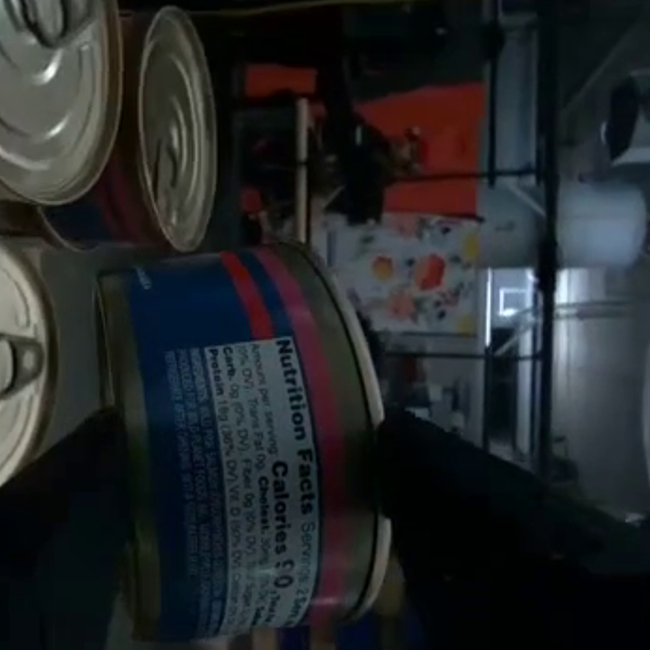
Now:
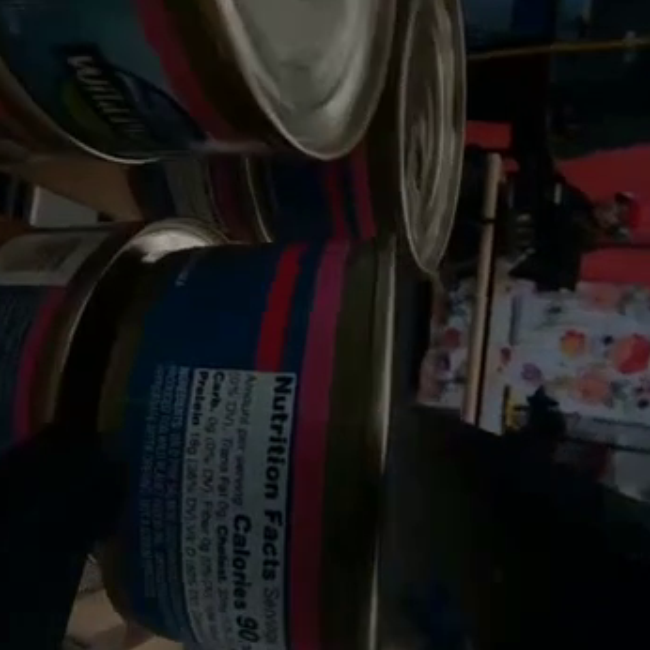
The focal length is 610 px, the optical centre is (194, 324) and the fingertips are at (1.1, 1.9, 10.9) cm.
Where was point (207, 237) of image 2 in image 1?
out of view
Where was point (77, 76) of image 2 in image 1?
out of view
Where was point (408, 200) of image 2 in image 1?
[166, 198]
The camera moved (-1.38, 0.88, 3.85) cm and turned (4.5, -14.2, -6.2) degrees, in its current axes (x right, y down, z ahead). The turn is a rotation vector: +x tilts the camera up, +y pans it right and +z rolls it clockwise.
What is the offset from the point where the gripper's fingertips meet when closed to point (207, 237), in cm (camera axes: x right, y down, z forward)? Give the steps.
Same point in image 1: out of view, so can't triangulate
Depth ≈ 15.6 cm
Right of the camera = (x - centre x) × depth / focal length = (207 - 194) × 15.6 / 610 = 0.3 cm
Down from the camera = (y - centre y) × depth / focal length = (237 - 324) × 15.6 / 610 = -2.2 cm
From the fingertips = (right, down, depth) - fingertips = (0.3, -2.2, 15.6) - (1.1, 1.9, 10.9) = (-0.8, -4.1, 4.7) cm
Would closing now pinch that exact spot? no
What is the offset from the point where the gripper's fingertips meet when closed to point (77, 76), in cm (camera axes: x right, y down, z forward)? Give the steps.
Same point in image 1: out of view, so can't triangulate
Depth ≈ 9.1 cm
Right of the camera = (x - centre x) × depth / focal length = (77 - 194) × 9.1 / 610 = -1.7 cm
Down from the camera = (y - centre y) × depth / focal length = (76 - 324) × 9.1 / 610 = -3.7 cm
From the fingertips = (right, down, depth) - fingertips = (-1.7, -3.7, 9.1) - (1.1, 1.9, 10.9) = (-2.8, -5.6, -1.8) cm
Would closing now pinch that exact spot? no
